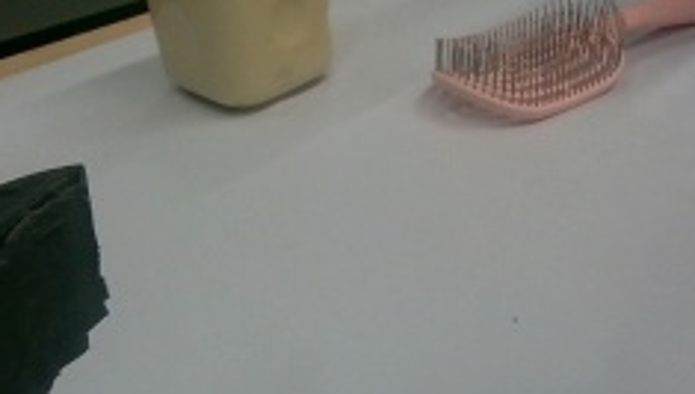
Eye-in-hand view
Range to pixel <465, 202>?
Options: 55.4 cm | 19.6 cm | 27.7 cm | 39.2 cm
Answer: 27.7 cm
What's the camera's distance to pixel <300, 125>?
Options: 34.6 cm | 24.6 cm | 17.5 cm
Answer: 34.6 cm
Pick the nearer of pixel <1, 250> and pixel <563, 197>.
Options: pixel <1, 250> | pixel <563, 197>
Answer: pixel <1, 250>
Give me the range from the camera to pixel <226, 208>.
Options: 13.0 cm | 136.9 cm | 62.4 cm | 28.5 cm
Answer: 28.5 cm
